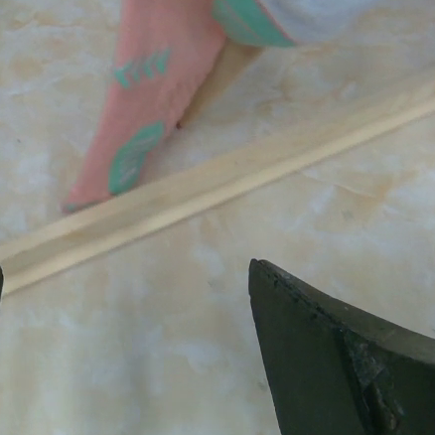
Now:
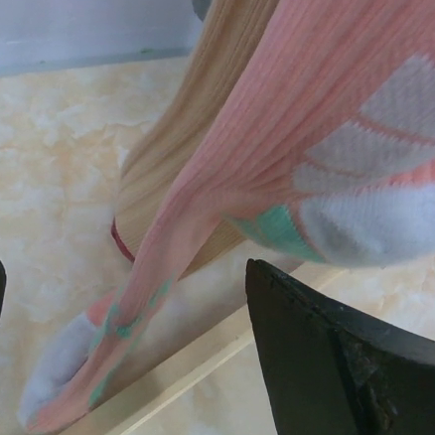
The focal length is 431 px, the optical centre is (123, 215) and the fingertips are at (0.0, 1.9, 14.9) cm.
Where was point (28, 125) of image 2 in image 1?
[96, 8]
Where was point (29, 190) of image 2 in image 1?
[90, 59]
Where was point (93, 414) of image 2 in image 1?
[118, 200]
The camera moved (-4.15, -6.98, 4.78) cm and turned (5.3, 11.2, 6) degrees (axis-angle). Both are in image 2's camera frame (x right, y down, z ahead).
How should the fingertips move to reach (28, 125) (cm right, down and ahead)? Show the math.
In image 1: (96, 8)
Lens distortion: small
Corrected for the turn = (96, 8) rotated by (-5.3, -11.2, -6) degrees = (-8, 57)
Shift in y = 57 - 125 = -68 px
Pixels from centre = 57 - 215 = -158 px
Depth = (focal length · move down - pixels from centre · move ahead) / shift = (431 · (-6.98) - (-158) · 4.78) / (-68) = (-3008.38 - (-755.24)) / (-68) = -2253.14 / (-68) = 33.1 cm
Right of the camera = (x - centre x) · depth / focal length = (28 - 123) · 33.1 / 431 = -7.3 cm
Down from the camera = (y - centre y) · depth / focal length = (125 - 215) · 33.1 / 431 = -6.9 cm
Offset = (right, down, depth) - fingertips = (-7.3, -6.9, 33.1) - (0.0, 1.9, 14.9) = (-7.3, -8.8, 18.2) cm
If I closed now, would that point be between the fingertips? no
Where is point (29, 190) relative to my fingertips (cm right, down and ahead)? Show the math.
In image 1: (90, 59)
Lens distortion: small
Corrected for the turn = (90, 59) rotated by (-5.3, -11.2, -6) degrees = (-9, 107)
Shift in y = 107 - 190 = -83 px
Pixels from centre = 107 - 215 = -108 px
Depth = (focal length · move down - pixels from centre · move ahead) / shift = (431 · (-6.98) - (-108) · 4.78) / (-83) = (-3008.38 - (-516.24)) / (-83) = -2492.14 / (-83) = 30.0 cm
Right of the camera = (x - centre x) · depth / focal length = (29 - 123) · 30.0 / 431 = -6.5 cm
Down from the camera = (y - centre y) · depth / focal length = (190 - 215) · 30.0 / 431 = -1.7 cm
Offset = (right, down, depth) - fingertips = (-6.5, -1.7, 30.0) - (0.0, 1.9, 14.9) = (-6.5, -3.6, 15.1) cm
If I closed now, would that point be between the fingertips? no
